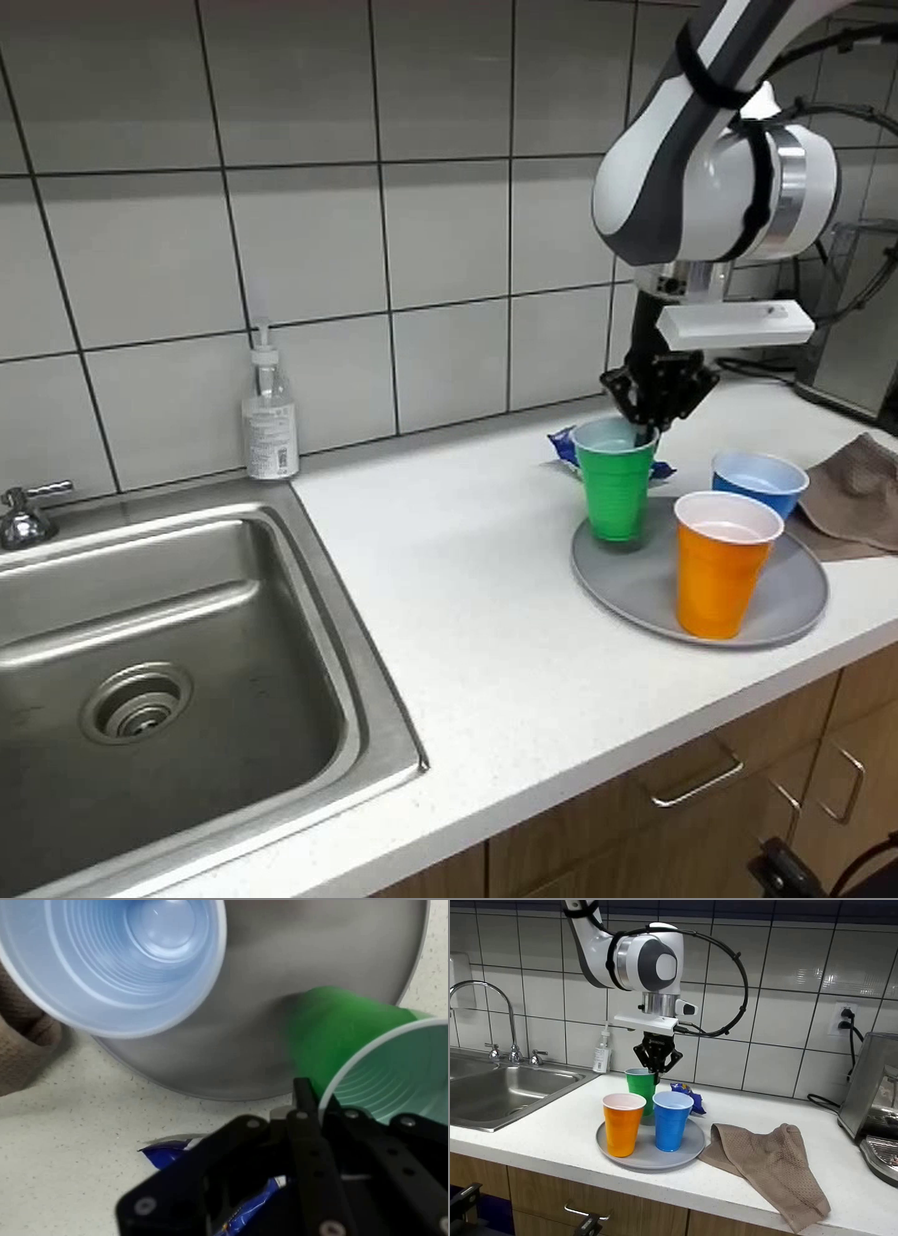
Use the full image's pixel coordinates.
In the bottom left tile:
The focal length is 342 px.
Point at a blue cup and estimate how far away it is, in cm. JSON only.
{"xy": [132, 961], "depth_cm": 22.2}
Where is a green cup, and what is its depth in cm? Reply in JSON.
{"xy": [333, 1026], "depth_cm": 16.9}
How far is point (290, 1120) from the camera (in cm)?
12.6
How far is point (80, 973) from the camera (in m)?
0.172
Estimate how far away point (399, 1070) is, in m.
0.201
